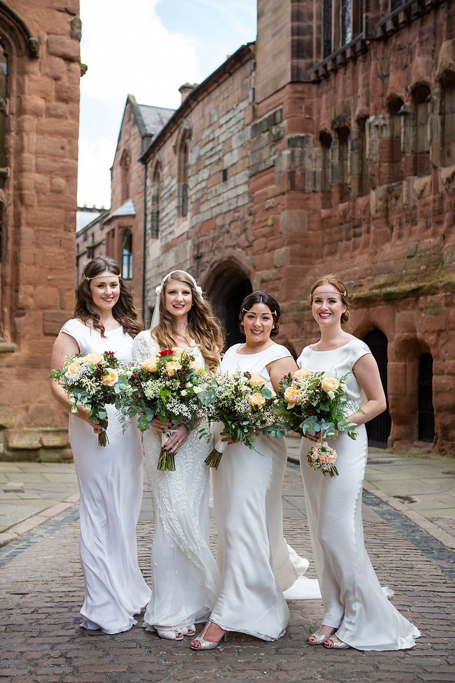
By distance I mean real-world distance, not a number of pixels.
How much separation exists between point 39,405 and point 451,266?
6554mm

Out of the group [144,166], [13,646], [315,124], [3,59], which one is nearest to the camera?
[13,646]

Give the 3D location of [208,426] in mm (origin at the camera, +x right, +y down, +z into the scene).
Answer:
(-110, 499, 4152)

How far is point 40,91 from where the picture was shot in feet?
34.1

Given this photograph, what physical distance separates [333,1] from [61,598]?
45.5 ft

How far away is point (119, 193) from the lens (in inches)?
1237

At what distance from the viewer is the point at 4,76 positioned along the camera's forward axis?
1086 centimetres

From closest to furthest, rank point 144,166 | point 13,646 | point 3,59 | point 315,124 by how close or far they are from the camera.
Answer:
point 13,646 → point 3,59 → point 315,124 → point 144,166

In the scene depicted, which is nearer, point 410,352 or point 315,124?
point 410,352

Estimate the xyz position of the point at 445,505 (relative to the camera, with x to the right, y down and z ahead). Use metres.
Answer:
(2.33, 1.75, 7.51)

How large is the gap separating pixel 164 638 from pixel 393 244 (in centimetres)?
994

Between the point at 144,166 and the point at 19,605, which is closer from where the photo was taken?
the point at 19,605

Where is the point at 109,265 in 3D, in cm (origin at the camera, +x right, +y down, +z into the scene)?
(-76, -49, 453)

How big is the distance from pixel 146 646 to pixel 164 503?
757 millimetres

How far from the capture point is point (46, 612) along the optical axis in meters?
4.25

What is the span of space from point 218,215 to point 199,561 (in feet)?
50.7

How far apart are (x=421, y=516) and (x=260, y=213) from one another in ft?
34.0

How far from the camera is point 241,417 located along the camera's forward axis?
3.80 meters

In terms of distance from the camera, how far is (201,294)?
4.51m

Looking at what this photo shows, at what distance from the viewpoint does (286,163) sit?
15008mm

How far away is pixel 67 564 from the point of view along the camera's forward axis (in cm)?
534

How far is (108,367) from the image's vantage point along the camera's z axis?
12.9 feet

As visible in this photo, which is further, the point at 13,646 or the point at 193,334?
the point at 193,334
